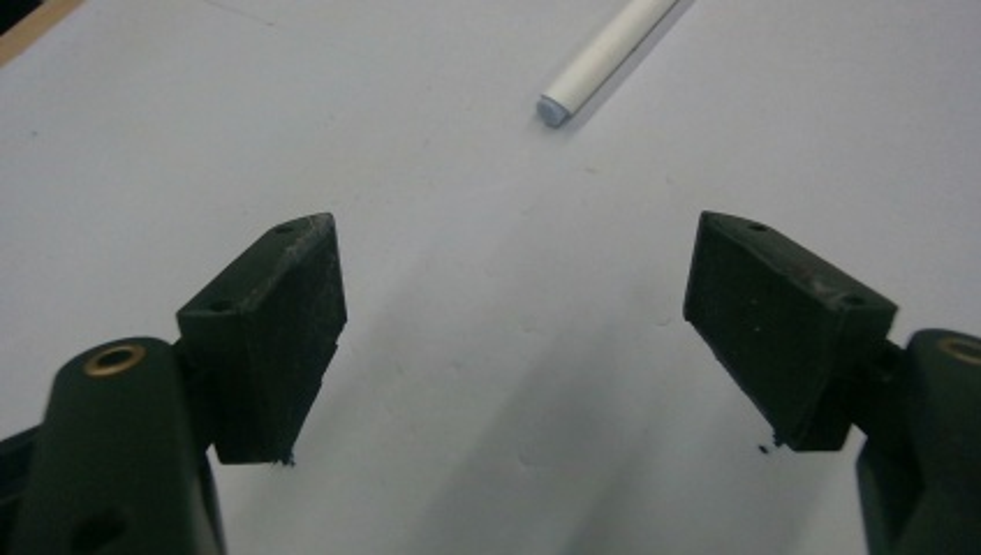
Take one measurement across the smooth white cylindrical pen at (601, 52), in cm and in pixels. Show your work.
Actual size ≈ 1.3 cm
Edge pixels: (590, 42), (617, 67)
Size in pixels = √((617 - 590)² + (67 - 42)²) = 37 px
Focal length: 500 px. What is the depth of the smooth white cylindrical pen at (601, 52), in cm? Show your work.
Distance = focal length × actual size / size in pixels = 500 × 1.3 / 37 = 17.6 cm
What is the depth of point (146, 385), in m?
0.066
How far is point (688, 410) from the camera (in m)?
0.127
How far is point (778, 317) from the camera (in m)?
0.083
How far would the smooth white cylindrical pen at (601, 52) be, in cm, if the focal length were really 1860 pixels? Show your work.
Distance = focal length × actual size / size in pixels = 1860 × 1.3 / 37 = 65.4 cm
